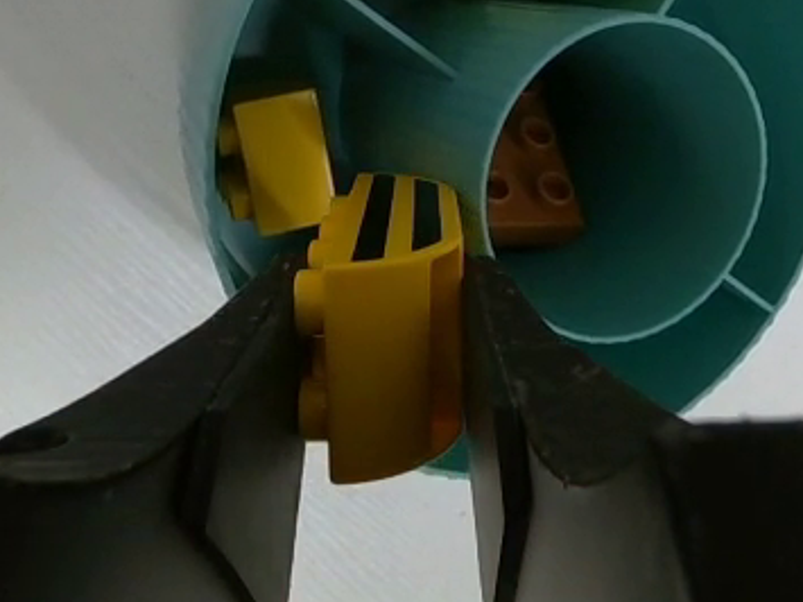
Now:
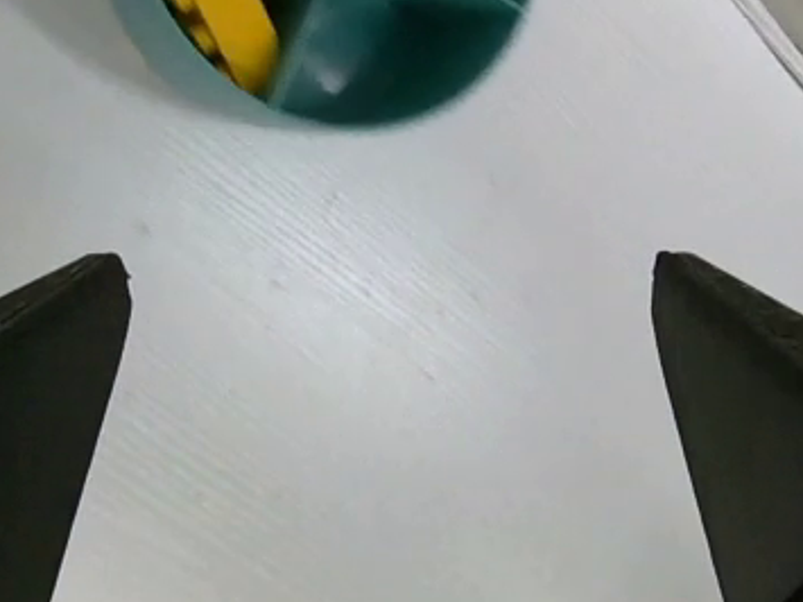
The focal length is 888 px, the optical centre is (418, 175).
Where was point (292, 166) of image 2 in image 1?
hidden
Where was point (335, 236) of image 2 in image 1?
hidden
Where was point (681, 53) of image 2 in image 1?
out of view
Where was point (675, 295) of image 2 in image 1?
on the gripper
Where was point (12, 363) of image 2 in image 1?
on the gripper
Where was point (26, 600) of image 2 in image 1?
on the gripper
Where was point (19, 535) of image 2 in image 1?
on the gripper
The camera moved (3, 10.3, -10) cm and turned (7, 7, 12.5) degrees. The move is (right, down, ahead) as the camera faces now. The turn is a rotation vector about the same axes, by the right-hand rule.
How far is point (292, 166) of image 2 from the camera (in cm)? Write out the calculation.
In image 1: hidden, so can't triangulate
Depth by eye ≈ 38.5 cm
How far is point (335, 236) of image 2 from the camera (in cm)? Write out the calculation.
In image 1: hidden, so can't triangulate
Depth by eye ≈ 39.5 cm
